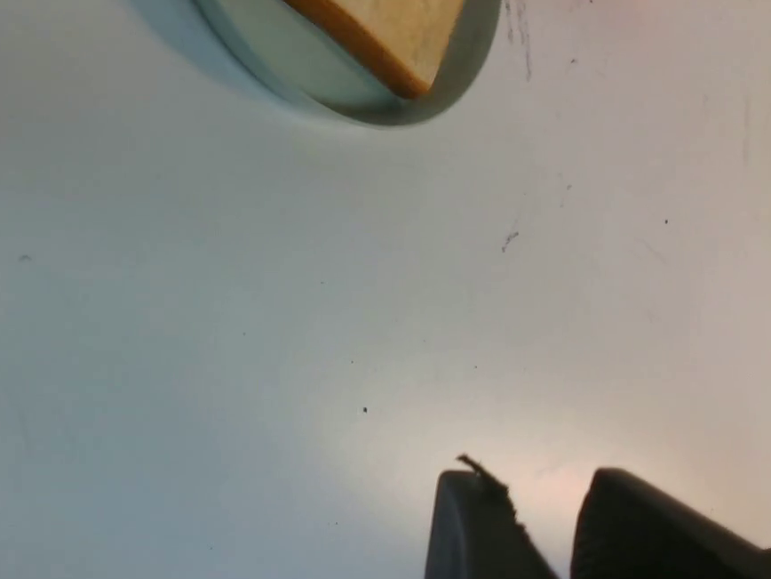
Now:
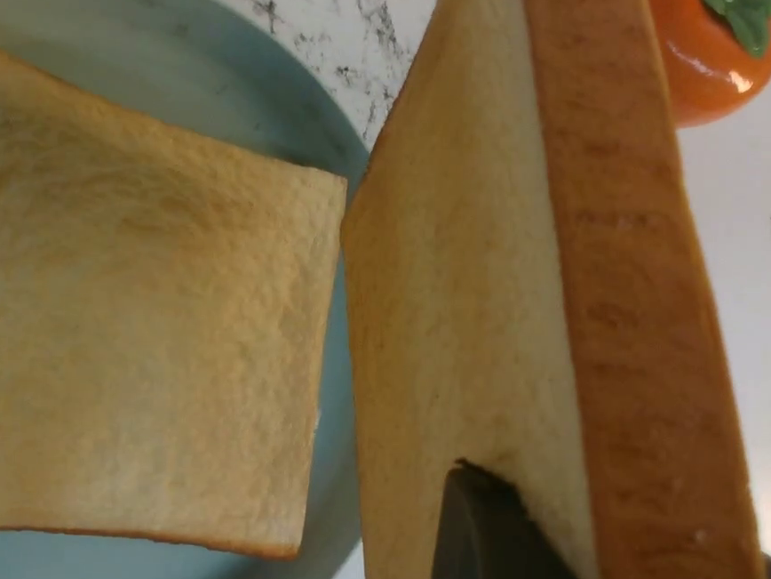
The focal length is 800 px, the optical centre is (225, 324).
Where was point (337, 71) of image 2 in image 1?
out of view
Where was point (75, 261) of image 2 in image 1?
out of view
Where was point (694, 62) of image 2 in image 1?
out of view
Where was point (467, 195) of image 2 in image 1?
out of view
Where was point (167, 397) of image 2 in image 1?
out of view
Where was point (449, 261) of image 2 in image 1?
out of view
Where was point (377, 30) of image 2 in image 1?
out of view
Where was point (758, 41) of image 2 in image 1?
out of view
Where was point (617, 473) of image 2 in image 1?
moved
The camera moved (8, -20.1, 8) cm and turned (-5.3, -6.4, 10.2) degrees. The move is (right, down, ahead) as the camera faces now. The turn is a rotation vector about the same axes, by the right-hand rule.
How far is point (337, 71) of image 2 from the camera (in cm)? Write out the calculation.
Match in image 1: out of view, so can't triangulate
Depth ≈ 27.3 cm
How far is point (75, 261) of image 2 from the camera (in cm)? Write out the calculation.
Match in image 1: out of view, so can't triangulate
Depth ≈ 18.0 cm
